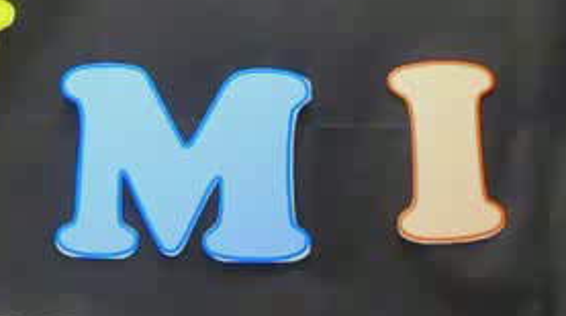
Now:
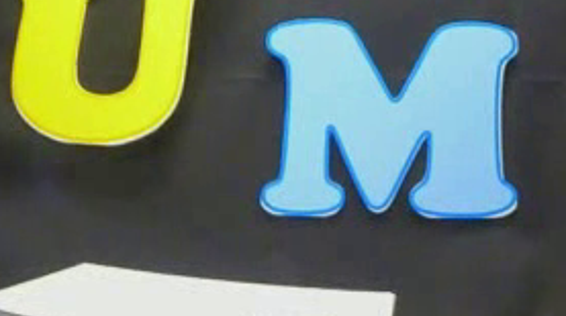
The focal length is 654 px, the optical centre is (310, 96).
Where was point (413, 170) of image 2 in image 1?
[205, 214]
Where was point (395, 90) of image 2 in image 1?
[187, 136]
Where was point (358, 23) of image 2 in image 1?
[152, 68]
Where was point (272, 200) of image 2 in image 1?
[67, 242]
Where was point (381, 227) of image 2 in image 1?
[173, 270]
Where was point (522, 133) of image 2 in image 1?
[315, 179]
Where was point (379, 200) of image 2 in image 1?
[172, 244]
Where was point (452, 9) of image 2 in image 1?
[247, 55]
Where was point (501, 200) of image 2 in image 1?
[293, 245]
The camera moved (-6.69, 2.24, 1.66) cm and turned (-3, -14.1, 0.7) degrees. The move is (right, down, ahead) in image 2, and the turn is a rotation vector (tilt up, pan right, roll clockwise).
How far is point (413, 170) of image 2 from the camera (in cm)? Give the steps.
Match in image 1: (205, 214)
Lens distortion: too large to triangulate
Depth by eye ≈ 86.7 cm
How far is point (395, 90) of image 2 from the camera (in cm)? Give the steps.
Match in image 1: (187, 136)
Lens distortion: too large to triangulate
Depth by eye ≈ 88.4 cm
